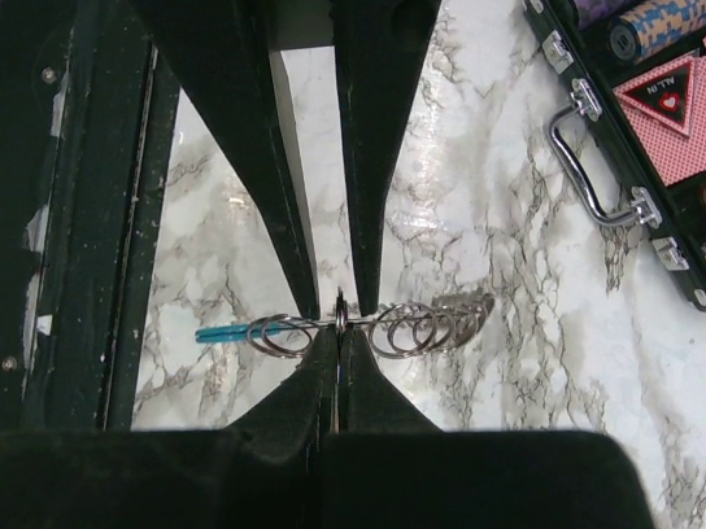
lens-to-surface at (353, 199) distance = 11.8 centimeters
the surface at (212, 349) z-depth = 42.1 centimeters
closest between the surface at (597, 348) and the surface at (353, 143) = the surface at (353, 143)
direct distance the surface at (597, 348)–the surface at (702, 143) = 18.0 centimeters
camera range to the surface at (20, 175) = 42.4 centimeters
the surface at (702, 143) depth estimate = 38.8 centimeters
